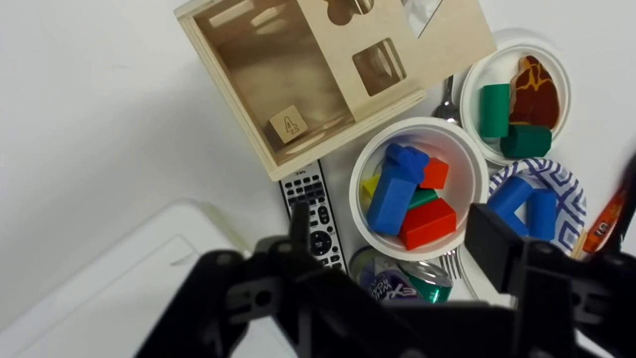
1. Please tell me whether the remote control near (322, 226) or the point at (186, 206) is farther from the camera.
That's the remote control near (322, 226).
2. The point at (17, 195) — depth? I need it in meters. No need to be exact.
Estimated at 0.39 m.
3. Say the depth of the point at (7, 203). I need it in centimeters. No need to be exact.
Around 39 cm.
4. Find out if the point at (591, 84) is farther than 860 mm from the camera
no
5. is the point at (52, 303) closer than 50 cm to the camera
yes
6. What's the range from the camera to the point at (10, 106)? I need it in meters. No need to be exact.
0.38 m from the camera.
